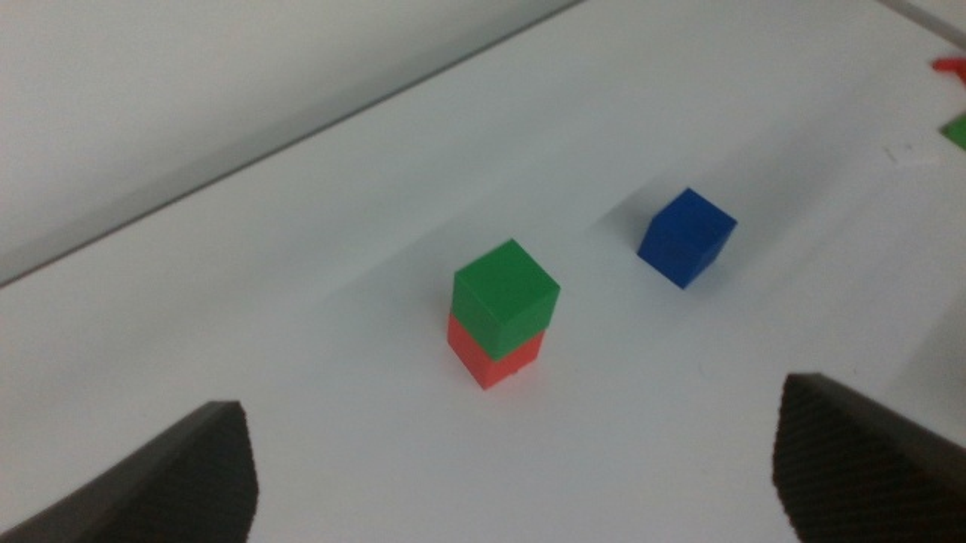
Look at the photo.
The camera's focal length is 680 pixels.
Estimate the camera's range to the blue cube at (689, 231). Reply in plain English.
54.2 centimeters.
I'm wondering whether the green cube at (504, 288) is less wide than 9 centimeters.
yes
What's the camera depth reading for the green cube at (504, 288)? Reply in plain English.
Roughly 43.8 centimeters.
